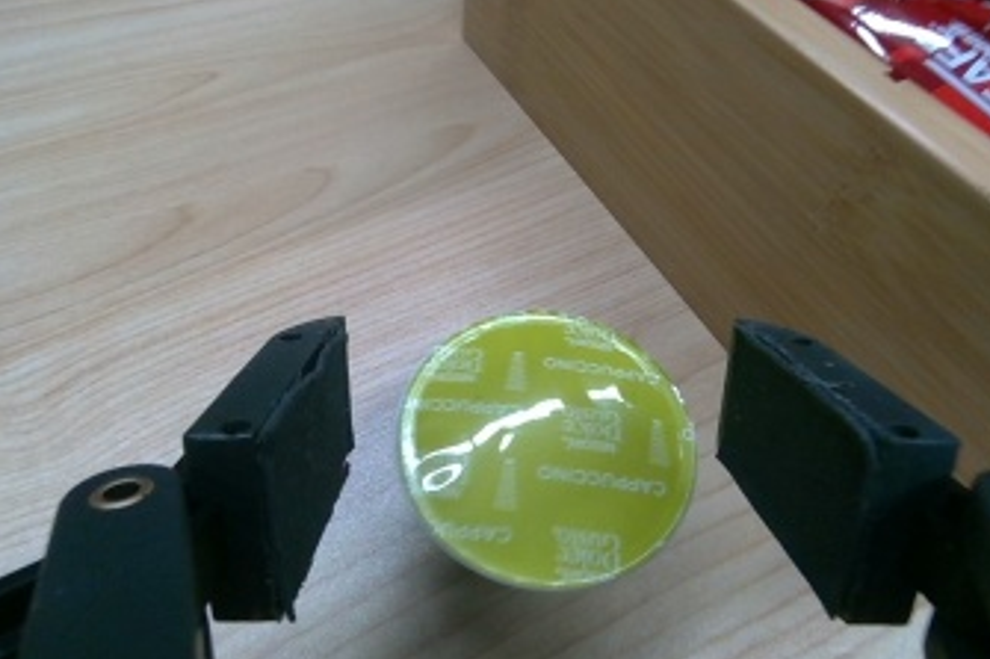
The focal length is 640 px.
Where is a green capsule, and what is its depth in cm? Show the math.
Pixel: (548, 468)
Edges: (400, 452), (693, 452)
Span in the image = 693 - 400 = 293 px
Actual span ≈ 4.8 cm
Depth = focal length × actual span / span in the image = 640 × 4.8 / 293 = 10.5 cm
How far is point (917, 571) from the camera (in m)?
0.068
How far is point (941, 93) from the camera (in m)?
0.113
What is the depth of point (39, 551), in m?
0.133
